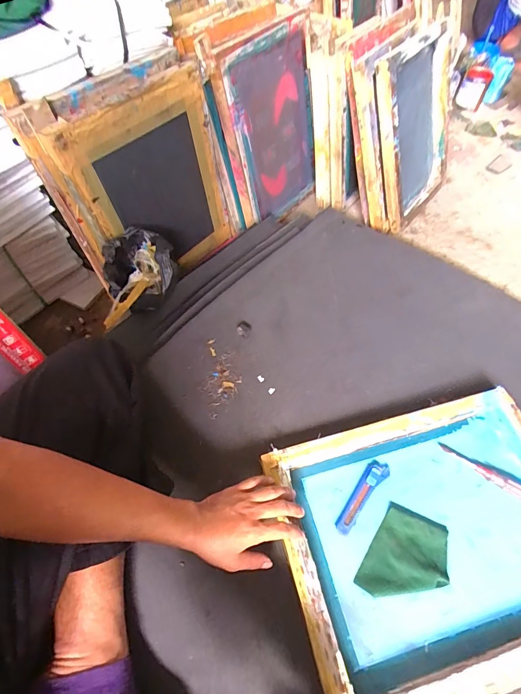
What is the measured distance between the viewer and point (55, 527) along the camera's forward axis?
1.204ft

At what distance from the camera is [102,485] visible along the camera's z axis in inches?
16.09

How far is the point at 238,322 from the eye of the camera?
28.80 inches

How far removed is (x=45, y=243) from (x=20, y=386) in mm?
466

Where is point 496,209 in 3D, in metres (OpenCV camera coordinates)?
(0.760, -0.442, 1.132)

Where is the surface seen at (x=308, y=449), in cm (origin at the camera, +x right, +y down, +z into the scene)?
(8.0, 17.0, 58.2)

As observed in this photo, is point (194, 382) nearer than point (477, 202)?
Yes

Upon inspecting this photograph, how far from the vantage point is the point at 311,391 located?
2.190 ft

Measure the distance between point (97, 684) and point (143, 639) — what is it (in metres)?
0.06

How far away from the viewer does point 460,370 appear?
2.215 ft

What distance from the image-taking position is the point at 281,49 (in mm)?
837

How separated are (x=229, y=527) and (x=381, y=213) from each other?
0.93 meters

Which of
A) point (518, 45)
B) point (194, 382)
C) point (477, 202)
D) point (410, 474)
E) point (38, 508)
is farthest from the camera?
point (518, 45)

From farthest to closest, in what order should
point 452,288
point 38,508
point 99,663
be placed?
1. point 452,288
2. point 99,663
3. point 38,508

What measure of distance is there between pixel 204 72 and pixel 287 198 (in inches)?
17.69

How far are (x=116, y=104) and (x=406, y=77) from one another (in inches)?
28.61

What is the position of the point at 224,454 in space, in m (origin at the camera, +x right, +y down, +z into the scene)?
(-0.063, 0.185, 0.606)

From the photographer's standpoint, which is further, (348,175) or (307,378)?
(348,175)

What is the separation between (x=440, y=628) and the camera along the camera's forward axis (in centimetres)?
48.1

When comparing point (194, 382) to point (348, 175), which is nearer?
point (194, 382)

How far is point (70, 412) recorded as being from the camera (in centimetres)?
52.4

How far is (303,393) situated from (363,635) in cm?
36.3

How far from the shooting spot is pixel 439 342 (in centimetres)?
71.1
